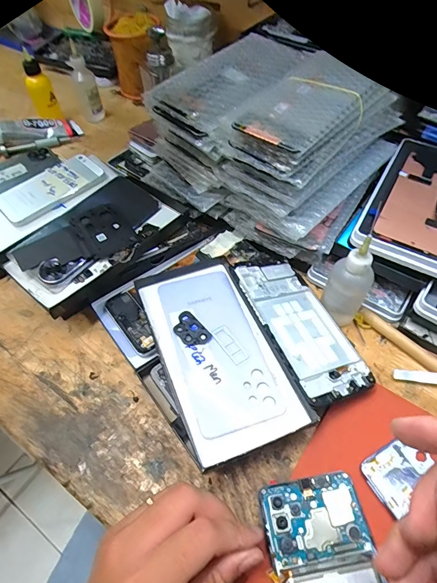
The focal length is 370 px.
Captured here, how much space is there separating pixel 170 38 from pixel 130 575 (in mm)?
586

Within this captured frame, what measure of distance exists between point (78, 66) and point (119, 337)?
0.383 metres

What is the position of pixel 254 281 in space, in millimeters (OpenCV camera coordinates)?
(35, -10, 354)

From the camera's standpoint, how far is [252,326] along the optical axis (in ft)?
1.122

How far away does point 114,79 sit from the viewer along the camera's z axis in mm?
612

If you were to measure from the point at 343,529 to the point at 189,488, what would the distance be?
0.112m

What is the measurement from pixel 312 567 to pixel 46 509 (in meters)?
0.849

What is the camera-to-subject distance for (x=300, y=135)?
0.302 meters

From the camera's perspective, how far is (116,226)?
1.286 feet

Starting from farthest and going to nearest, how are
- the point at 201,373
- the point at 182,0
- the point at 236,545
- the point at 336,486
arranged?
the point at 182,0
the point at 201,373
the point at 336,486
the point at 236,545

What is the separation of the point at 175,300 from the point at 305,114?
0.662 ft

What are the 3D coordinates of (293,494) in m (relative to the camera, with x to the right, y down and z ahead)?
(0.054, 0.147, 0.267)

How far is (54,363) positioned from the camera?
34.6 cm

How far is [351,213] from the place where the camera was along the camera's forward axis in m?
0.387

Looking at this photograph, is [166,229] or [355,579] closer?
[355,579]

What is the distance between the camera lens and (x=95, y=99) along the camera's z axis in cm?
53.9

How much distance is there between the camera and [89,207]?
15.95 inches

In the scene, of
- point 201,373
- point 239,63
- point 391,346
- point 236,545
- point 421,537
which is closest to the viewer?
point 421,537

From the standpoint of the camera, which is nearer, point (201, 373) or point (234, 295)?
point (201, 373)

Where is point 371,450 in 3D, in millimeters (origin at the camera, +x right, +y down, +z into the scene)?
(118, 123, 285)

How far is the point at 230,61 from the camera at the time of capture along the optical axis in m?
0.387

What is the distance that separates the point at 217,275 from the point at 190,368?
106 millimetres
